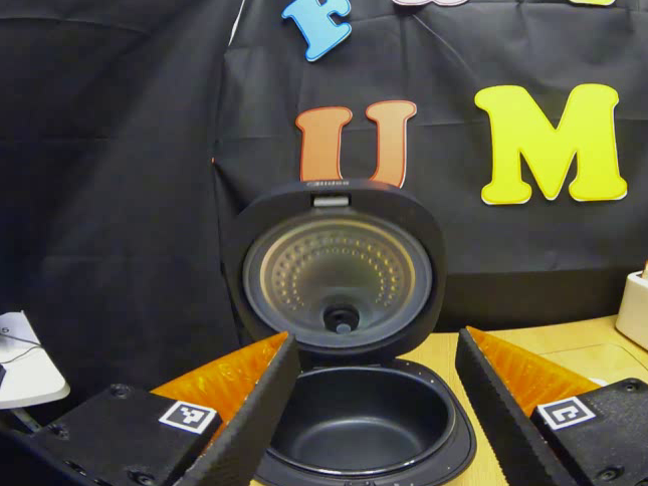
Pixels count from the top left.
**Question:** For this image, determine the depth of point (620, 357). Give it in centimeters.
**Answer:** about 35.8 centimeters

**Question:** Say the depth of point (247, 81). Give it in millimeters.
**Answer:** about 821 millimeters

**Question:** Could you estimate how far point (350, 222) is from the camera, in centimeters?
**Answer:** about 26.8 centimeters

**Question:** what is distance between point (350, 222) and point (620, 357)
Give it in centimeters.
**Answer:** about 58.5 centimeters

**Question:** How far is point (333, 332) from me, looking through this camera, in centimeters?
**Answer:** about 33.8 centimeters

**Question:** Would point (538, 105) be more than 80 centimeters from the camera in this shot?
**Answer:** no

